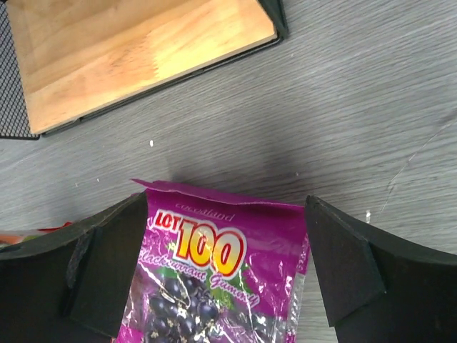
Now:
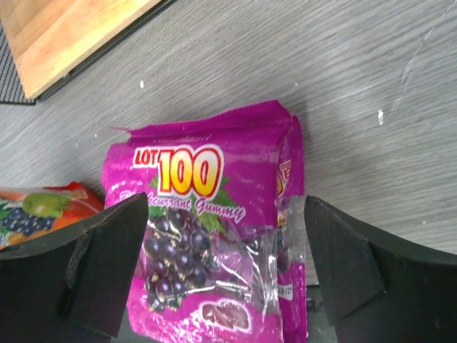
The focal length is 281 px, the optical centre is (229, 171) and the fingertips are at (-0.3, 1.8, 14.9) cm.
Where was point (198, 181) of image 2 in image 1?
[218, 259]
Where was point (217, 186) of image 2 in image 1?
[236, 270]
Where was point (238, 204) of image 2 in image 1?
[253, 291]
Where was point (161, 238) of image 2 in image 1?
[168, 298]
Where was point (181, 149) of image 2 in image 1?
[204, 224]
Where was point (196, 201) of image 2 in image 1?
[212, 275]
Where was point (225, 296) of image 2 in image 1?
out of view
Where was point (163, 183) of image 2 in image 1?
[181, 249]
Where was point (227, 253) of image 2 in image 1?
[233, 326]
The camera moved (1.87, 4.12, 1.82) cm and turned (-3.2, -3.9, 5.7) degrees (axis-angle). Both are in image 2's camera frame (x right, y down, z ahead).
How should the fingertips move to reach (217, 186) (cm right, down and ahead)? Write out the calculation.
Same point in image 1: (236, 270)
Lens distortion: small
Corrected for the turn = (236, 270) rotated by (3.2, 3.9, -5.7) degrees = (264, 251)
Parallax in y = 251 - 186 = 65 px
Pixels from centre = 251 - 171 = 80 px
Depth = (focal length * move down - pixels from centre * move ahead) / parallax = (281 * 4.12 - 80 * 1.82) / 65 = (1157.72 - 145.6) / 65 = 1012.12 / 65 = 15.6 cm
Right of the camera = (x - centre x) * depth / focal length = (217 - 229) * 15.6 / 281 = -0.7 cm
Down from the camera = (y - centre y) * depth / focal length = (186 - 171) * 15.6 / 281 = 0.8 cm
From the fingertips = (right, down, depth) - fingertips = (-0.7, 0.8, 15.6) - (-0.3, 1.8, 14.9) = (-0.4, -1.0, 0.7) cm
Between the fingers? maybe
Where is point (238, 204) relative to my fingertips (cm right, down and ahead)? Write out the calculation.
Same point in image 1: (253, 291)
Lens distortion: small
Corrected for the turn = (253, 291) rotated by (3.2, 3.9, -5.7) degrees = (283, 270)
Parallax in y = 270 - 204 = 66 px
Pixels from centre = 270 - 171 = 99 px
Depth = (focal length * move down - pixels from centre * move ahead) / parallax = (281 * 4.12 - 99 * 1.82) / 66 = (1157.72 - 180.18) / 66 = 977.54 / 66 = 14.8 cm
Right of the camera = (x - centre x) * depth / focal length = (238 - 229) * 14.8 / 281 = 0.5 cm
Down from the camera = (y - centre y) * depth / focal length = (204 - 171) * 14.8 / 281 = 1.7 cm
From the fingertips = (right, down, depth) - fingertips = (0.5, 1.7, 14.8) - (-0.3, 1.8, 14.9) = (0.8, -0.1, -0.1) cm
Between the fingers? yes
